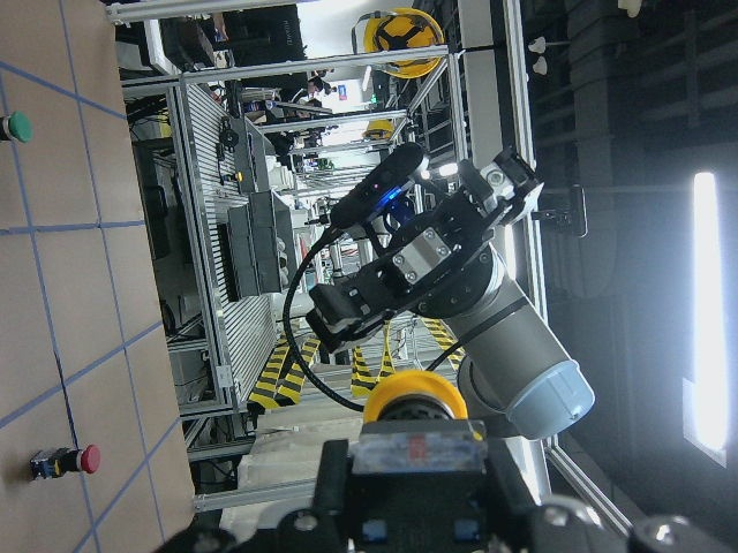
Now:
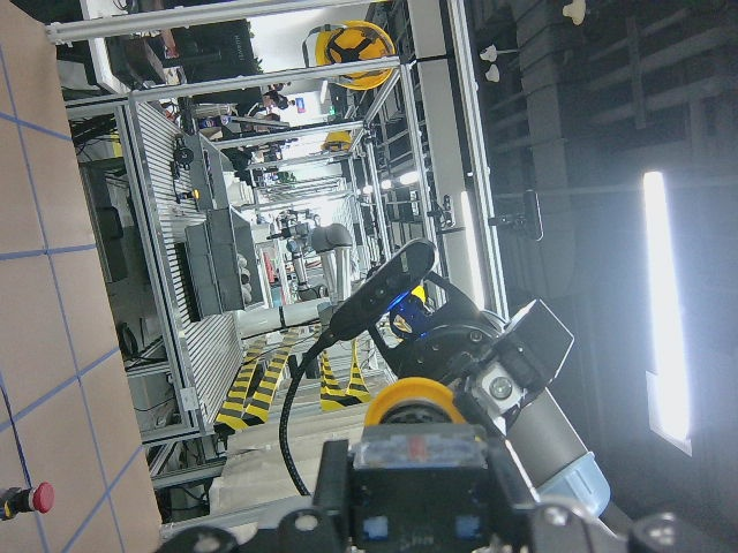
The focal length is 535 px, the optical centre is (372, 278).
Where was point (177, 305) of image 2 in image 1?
[216, 285]
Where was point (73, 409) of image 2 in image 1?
[118, 378]
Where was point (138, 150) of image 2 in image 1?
[187, 131]
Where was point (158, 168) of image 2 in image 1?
[205, 150]
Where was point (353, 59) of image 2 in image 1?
[401, 46]
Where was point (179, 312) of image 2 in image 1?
[218, 292]
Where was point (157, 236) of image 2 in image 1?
[201, 216]
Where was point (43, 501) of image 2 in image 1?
[90, 463]
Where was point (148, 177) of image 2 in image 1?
[195, 158]
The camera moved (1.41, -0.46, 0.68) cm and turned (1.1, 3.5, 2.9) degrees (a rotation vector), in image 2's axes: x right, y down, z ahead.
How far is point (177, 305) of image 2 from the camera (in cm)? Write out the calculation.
Same point in image 1: (216, 285)
Lens distortion: small
Corrected for the turn = (216, 285) rotated by (-1.1, -3.5, -2.9) degrees = (181, 304)
Disparity in x = 181 - 177 = 4 px, too small to triangulate
Estimated depth: about 174.5 cm
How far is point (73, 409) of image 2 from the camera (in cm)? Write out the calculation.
Same point in image 1: (118, 378)
Lens distortion: small
Corrected for the turn = (118, 378) rotated by (-1.1, -3.5, -2.9) degrees = (81, 406)
Disparity in x = 81 - 73 = 8 px, too small to triangulate
Estimated depth: about 96.3 cm
